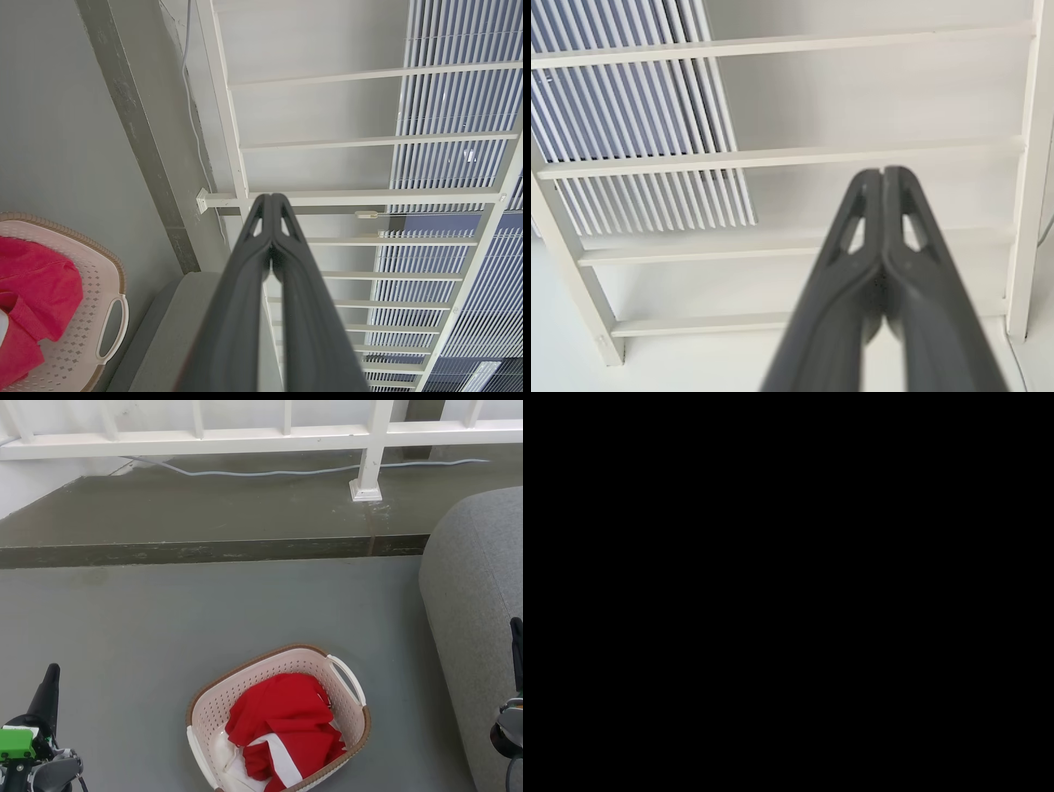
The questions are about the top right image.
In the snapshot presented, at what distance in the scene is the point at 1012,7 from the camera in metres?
0.886

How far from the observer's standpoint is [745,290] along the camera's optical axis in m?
1.132

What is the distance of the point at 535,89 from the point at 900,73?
2.079 feet

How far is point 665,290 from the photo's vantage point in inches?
45.61

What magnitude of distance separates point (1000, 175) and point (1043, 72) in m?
0.391

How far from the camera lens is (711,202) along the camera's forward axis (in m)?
1.025

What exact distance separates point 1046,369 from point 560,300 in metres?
1.015

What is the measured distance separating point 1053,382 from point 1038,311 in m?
0.137

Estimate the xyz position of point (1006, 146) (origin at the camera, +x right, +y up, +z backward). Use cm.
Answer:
(33.6, 7.6, -80.0)

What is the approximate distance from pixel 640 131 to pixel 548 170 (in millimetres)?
158

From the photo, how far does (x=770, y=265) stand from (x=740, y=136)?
0.275 metres

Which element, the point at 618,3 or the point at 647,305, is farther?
the point at 647,305

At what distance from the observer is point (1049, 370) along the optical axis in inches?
40.44

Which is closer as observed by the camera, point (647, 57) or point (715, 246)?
point (647, 57)

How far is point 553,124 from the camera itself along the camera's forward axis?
37.93 inches

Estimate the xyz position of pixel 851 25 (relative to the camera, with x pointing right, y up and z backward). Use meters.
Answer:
(0.108, 0.314, -0.949)

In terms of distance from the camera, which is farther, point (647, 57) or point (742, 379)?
point (742, 379)

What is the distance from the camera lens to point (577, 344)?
3.941 ft

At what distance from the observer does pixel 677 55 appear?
793mm

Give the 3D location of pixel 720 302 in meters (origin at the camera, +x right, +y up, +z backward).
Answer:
(-0.141, -0.215, -1.137)

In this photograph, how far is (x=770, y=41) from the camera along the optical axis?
2.444 feet
